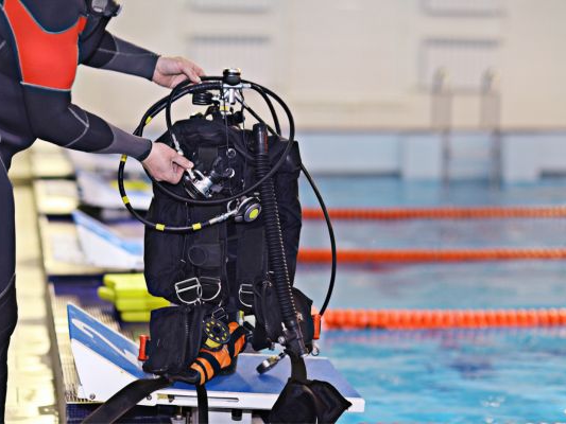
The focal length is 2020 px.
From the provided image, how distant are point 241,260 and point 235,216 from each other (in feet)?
0.48

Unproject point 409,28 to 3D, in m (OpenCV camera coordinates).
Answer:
(1.46, -2.13, 23.30)

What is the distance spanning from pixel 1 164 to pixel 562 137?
17529mm

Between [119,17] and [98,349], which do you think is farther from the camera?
[119,17]

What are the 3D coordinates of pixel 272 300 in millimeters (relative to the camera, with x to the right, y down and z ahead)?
(-26, 219, 4987)

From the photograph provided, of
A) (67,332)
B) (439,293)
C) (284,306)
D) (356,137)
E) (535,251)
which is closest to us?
(284,306)

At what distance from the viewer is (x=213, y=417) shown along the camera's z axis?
17.2 ft

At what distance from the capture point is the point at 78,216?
10.0 metres

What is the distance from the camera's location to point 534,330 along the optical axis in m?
9.03

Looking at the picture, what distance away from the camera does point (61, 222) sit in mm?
11073

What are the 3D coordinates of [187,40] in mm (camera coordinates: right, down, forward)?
(-1054, -1890, 22271)

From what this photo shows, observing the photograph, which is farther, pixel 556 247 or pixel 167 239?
pixel 556 247

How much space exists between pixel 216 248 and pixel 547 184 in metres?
15.2

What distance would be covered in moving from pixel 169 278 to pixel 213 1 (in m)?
17.2

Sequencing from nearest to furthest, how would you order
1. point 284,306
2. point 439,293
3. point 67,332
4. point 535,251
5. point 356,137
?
point 284,306
point 67,332
point 439,293
point 535,251
point 356,137

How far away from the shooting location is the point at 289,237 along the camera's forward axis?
5222mm

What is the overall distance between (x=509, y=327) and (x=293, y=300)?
4.21 m

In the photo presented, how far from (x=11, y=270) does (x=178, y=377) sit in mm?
484

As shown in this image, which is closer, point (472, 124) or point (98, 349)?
point (98, 349)

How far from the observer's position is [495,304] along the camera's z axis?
9867 mm

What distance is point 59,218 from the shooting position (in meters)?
11.3

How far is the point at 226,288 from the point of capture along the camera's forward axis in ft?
16.9

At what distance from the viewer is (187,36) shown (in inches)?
876
